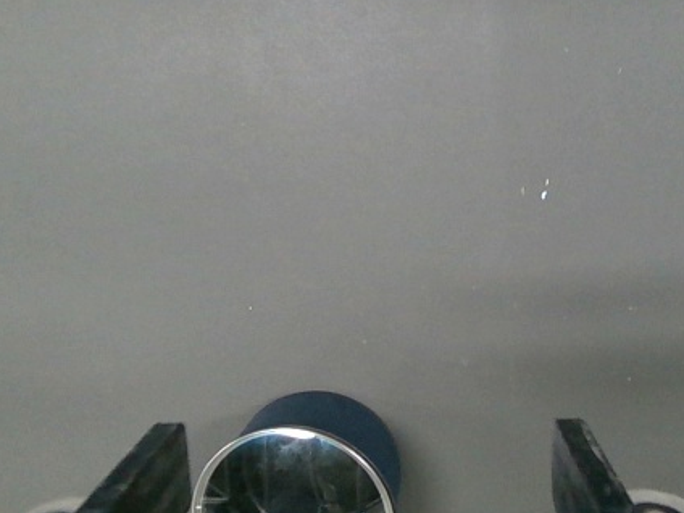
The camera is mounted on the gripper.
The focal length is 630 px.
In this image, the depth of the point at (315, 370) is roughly 59.7 centimetres.
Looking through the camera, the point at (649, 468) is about 55.3 centimetres away.
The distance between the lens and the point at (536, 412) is 56.3 centimetres.
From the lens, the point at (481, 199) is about 53.3 centimetres away.
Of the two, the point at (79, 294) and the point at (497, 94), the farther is the point at (79, 294).
